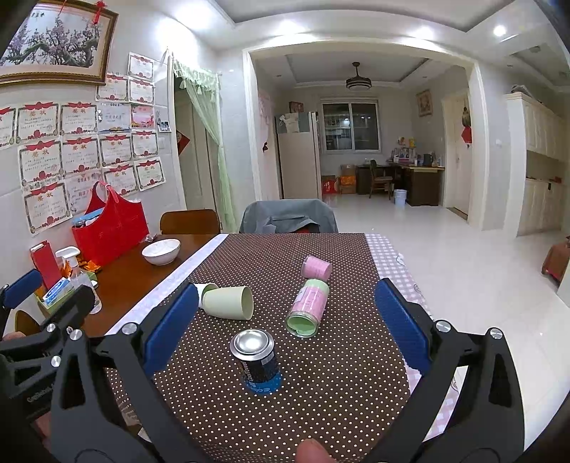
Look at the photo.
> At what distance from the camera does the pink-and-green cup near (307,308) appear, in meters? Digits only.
0.403
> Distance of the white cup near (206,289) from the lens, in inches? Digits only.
19.2
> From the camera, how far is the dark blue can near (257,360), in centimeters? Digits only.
25.0
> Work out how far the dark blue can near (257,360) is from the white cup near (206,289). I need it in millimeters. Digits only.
283
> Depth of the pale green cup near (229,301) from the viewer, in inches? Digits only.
17.3
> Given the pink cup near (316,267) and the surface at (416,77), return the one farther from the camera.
surface at (416,77)
